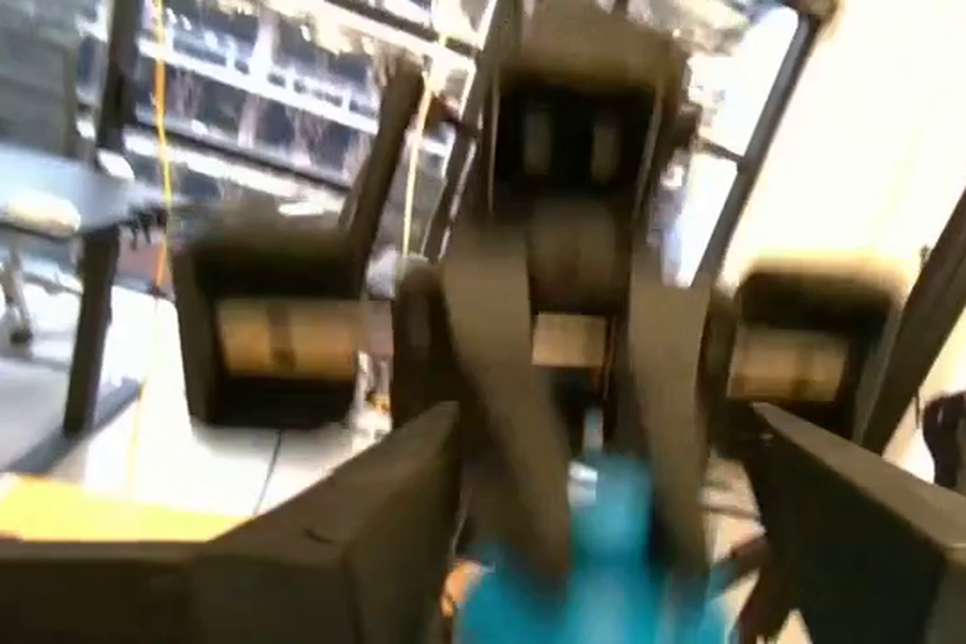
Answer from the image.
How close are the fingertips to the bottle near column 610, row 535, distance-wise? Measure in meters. 0.019
